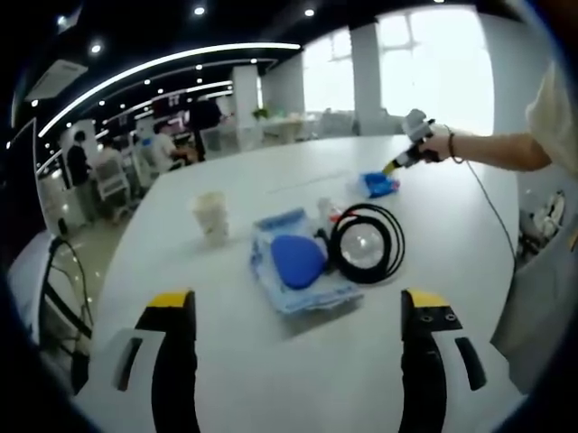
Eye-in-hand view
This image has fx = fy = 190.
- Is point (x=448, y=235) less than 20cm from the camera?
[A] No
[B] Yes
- [A] No
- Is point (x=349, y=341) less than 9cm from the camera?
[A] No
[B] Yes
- [A] No
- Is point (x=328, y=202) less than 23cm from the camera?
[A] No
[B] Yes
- [A] No
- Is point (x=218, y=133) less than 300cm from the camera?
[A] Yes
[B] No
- [A] Yes
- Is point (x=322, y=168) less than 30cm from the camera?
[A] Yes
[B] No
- [B] No
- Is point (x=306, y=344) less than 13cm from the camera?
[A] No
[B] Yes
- [A] No
